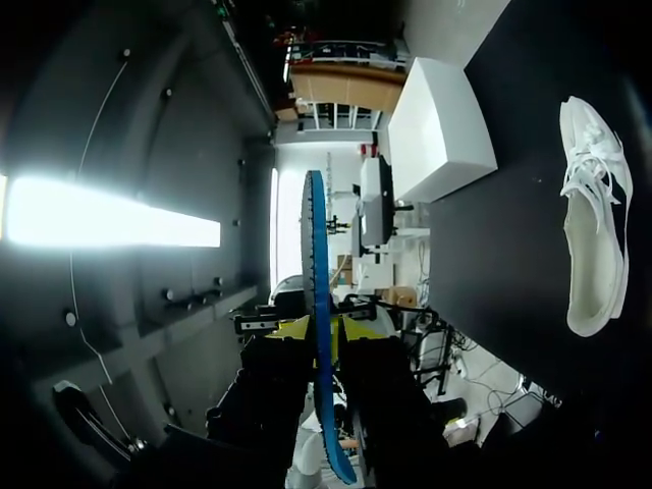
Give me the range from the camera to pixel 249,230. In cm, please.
467 cm
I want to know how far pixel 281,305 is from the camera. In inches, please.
8 in
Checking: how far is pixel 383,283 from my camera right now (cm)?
371 cm
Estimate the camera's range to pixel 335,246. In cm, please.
437 cm
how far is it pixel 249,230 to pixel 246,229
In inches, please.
3 in
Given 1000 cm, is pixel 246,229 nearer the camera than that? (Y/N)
Y
